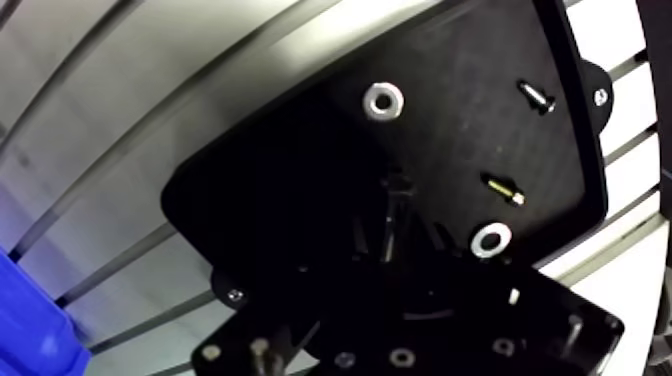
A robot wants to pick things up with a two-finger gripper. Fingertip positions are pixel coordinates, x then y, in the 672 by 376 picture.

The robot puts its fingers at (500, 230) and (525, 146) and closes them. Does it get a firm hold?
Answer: Yes

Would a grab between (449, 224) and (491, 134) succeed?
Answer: No

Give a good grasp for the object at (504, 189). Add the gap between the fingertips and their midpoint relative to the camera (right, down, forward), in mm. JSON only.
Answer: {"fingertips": [[489, 224], [524, 153]], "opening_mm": 43, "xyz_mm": [95, -1, 180]}

